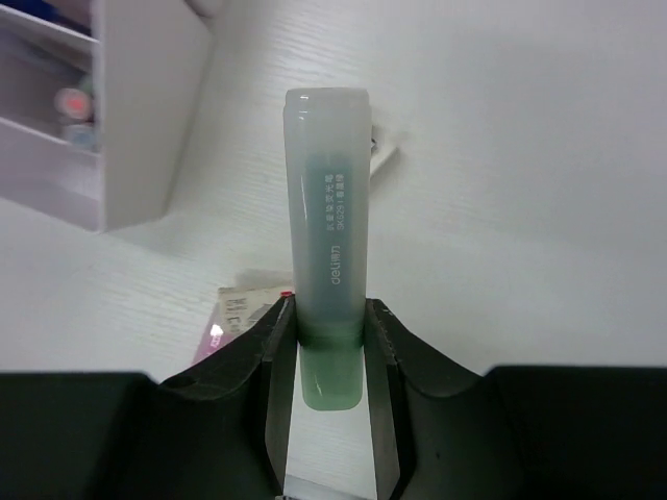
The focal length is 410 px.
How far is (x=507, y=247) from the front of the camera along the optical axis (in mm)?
287

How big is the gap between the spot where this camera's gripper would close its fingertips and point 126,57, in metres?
0.15

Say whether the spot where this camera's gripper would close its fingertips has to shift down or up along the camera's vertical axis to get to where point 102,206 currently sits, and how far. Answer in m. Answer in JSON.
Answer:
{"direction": "up", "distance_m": 0.043}

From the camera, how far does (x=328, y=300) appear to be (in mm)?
130

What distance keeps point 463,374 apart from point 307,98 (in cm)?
7.7

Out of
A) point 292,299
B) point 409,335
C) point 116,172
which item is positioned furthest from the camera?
point 116,172

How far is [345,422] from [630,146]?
0.918ft

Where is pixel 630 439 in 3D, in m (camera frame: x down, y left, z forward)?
(0.014, -0.022, 0.030)

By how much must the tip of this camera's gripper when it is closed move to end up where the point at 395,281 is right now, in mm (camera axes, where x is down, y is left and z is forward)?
(3, -47, 146)

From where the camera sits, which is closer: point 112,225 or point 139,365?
point 112,225

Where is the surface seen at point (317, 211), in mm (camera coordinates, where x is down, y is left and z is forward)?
(-11, 4, 119)

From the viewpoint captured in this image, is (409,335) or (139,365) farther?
(139,365)

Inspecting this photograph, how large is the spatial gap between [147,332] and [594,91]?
360 mm

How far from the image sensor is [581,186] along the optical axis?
277 mm

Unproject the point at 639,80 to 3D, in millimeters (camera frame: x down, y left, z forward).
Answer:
(-109, -201, 264)

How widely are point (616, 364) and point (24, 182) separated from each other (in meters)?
0.43

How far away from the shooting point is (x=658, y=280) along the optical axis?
283 mm

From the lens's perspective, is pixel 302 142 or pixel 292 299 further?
pixel 292 299

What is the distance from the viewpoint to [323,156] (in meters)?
0.11

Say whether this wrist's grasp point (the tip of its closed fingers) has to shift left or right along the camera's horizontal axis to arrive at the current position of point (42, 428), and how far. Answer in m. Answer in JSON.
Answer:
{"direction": "left", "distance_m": 0.022}

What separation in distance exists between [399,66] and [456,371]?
0.24 m

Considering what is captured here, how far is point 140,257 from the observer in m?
0.31

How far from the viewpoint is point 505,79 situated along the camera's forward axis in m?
0.27

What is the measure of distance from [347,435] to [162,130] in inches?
10.07

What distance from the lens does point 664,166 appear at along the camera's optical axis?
271 mm

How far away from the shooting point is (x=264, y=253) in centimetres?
29.9

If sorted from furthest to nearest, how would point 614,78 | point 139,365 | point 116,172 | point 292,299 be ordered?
1. point 139,365
2. point 614,78
3. point 116,172
4. point 292,299
